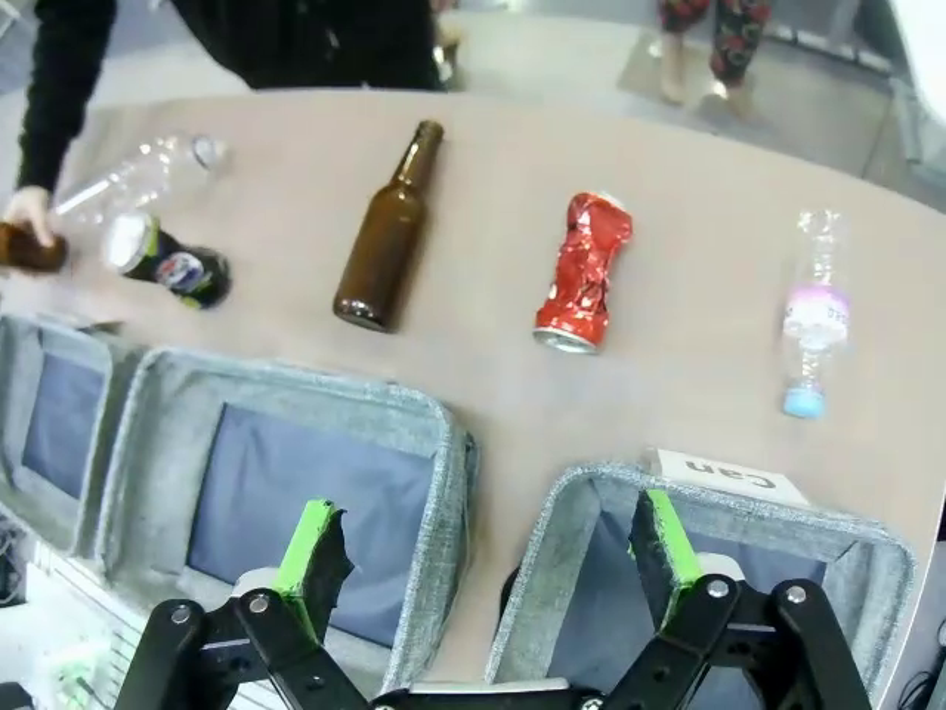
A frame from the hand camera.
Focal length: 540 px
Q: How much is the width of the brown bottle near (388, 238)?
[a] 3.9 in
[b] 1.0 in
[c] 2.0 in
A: c
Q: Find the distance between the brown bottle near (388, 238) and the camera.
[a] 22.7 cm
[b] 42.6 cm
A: b
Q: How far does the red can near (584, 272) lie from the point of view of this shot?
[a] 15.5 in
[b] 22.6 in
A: a
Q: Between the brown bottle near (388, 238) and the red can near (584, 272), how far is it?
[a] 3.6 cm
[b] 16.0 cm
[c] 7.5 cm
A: b
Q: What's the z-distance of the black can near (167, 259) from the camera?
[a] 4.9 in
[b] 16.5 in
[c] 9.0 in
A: b
